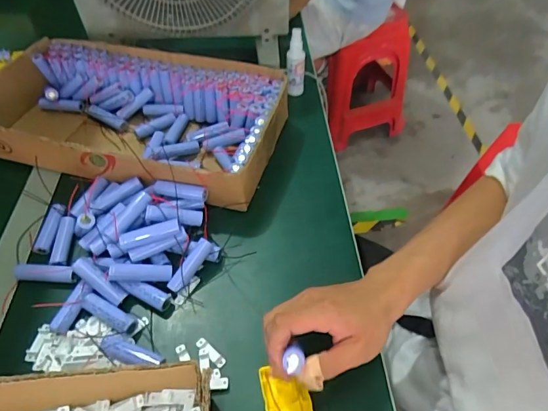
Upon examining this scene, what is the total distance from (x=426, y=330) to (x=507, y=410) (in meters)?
0.195

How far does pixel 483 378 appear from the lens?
0.358m

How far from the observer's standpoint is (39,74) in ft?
2.140

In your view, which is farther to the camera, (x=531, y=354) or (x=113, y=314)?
(x=113, y=314)

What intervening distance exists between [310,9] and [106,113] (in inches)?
33.76

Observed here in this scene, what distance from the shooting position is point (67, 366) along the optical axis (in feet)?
1.347

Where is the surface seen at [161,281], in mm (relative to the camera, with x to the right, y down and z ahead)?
(-126, 84, 462)

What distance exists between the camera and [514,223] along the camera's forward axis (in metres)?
0.332

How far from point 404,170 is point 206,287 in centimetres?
134.7

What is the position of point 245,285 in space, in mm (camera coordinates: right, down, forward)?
(-33, 94, 483)

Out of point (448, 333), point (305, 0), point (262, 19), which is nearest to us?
point (448, 333)

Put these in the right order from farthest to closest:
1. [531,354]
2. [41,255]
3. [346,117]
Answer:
[346,117]
[41,255]
[531,354]

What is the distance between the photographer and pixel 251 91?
1.926 ft

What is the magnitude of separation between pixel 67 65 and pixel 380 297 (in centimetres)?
58.7

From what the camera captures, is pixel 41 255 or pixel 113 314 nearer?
pixel 113 314

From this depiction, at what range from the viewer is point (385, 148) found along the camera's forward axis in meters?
1.715

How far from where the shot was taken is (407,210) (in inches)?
57.66

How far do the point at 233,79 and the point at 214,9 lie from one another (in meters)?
0.153

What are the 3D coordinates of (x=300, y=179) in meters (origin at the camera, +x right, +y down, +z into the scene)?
(0.040, -0.038, 0.579)

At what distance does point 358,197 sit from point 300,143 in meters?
0.934

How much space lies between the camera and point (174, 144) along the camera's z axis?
0.583 m

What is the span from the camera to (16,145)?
0.549m

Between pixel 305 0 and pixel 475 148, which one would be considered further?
pixel 475 148
